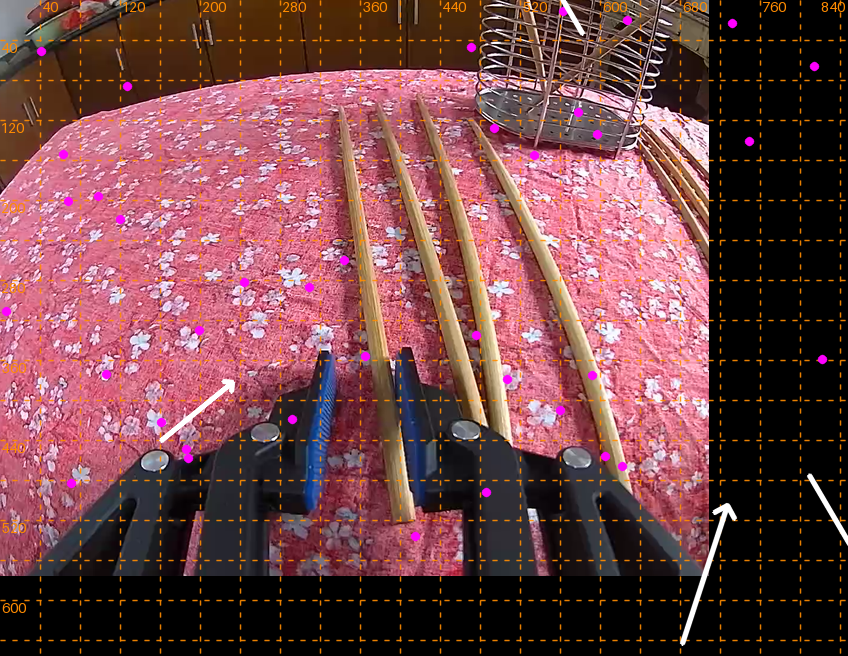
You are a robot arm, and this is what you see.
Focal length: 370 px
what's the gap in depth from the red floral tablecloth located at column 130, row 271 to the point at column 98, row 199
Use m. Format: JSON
{"result_m": 0.047}
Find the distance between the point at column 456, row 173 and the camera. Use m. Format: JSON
{"result_m": 0.202}
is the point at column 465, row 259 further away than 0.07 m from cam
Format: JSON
{"result": true}
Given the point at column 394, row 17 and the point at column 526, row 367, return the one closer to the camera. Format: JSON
{"result": "point at column 526, row 367"}
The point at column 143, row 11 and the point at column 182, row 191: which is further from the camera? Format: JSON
{"result": "point at column 143, row 11"}
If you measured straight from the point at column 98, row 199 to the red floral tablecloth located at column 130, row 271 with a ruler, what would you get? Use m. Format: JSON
{"result_m": 0.100}
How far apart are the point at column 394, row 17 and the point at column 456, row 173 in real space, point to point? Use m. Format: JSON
{"result_m": 1.203}
